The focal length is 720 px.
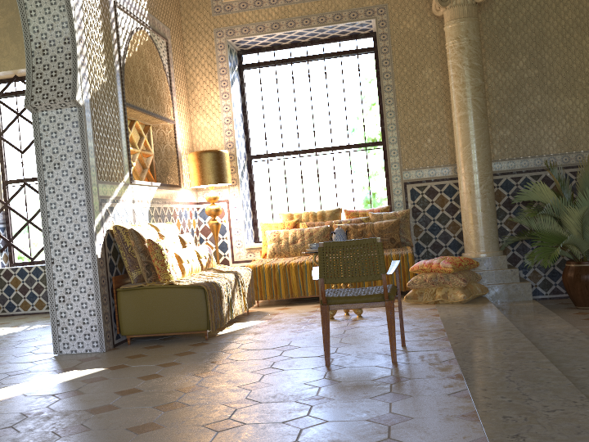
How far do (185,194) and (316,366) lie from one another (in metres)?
6.69

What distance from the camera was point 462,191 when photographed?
12.4m

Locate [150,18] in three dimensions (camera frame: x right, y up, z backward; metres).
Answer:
(-2.41, 3.38, -12.01)

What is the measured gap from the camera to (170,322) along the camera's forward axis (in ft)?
30.2

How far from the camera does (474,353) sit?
23.4 ft

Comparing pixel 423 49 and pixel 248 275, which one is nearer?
pixel 248 275

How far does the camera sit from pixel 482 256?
12.2 meters

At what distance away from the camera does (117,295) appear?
9.34m

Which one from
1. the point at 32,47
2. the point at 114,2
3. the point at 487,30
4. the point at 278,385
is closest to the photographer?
the point at 278,385

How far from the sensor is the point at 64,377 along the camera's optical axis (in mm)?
7546

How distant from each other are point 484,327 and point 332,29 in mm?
7366

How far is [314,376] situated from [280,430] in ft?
5.50

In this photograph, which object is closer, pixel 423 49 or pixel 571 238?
pixel 571 238

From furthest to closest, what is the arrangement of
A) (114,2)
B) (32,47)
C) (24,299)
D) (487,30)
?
(24,299)
(487,30)
(114,2)
(32,47)

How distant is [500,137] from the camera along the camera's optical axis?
43.0 ft

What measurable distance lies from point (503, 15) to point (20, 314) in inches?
430

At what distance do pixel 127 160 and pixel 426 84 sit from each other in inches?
230

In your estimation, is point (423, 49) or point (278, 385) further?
point (423, 49)

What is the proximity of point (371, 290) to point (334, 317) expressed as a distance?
2874mm

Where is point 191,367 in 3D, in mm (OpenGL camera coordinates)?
(-1084, -1537, -7527)

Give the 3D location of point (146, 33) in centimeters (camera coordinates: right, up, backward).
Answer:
(-241, 305, -1175)

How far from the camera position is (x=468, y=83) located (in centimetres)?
1227

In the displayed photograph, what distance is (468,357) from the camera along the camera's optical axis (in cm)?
697
